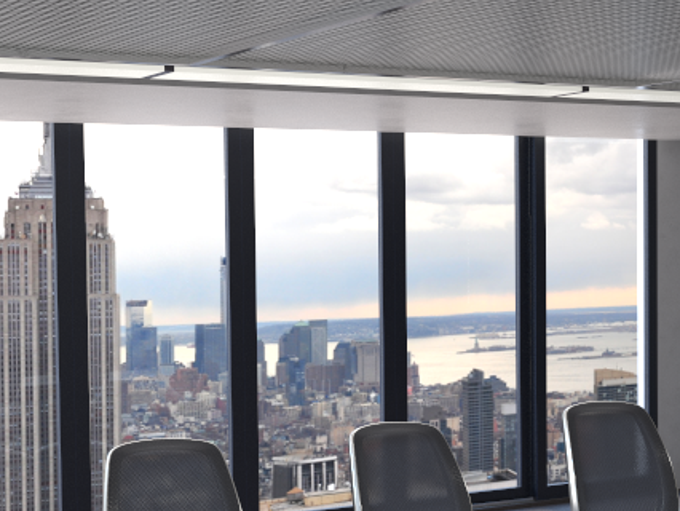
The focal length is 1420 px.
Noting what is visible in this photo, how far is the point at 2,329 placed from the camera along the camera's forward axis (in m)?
7.91

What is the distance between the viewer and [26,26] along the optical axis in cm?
323

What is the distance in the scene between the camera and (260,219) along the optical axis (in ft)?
29.1

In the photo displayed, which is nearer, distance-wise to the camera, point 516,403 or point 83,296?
point 83,296

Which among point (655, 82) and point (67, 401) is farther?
point (67, 401)

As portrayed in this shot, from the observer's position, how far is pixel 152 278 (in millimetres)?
8447

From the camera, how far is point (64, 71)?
198 inches

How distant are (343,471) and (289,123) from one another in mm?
2356

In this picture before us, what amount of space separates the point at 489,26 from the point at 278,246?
553 centimetres

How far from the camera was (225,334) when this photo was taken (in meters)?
8.72

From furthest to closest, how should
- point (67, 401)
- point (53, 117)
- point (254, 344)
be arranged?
1. point (254, 344)
2. point (67, 401)
3. point (53, 117)

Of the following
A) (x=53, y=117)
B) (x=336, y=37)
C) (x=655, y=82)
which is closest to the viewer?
(x=336, y=37)

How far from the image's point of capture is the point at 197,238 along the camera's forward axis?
28.3 ft

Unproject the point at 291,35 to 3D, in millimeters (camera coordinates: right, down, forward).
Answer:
(-118, -518, 3387)

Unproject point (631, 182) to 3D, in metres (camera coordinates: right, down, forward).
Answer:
(2.07, -0.51, 10.53)

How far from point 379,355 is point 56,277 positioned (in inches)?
92.4

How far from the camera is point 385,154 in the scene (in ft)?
30.8

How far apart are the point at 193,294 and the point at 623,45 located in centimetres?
505

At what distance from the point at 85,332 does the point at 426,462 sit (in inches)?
141

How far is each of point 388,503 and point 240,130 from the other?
425 centimetres

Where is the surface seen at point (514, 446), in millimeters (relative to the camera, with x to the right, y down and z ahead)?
(1203, 1329, 10005)

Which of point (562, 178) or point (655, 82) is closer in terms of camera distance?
point (655, 82)

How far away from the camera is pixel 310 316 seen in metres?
9.08
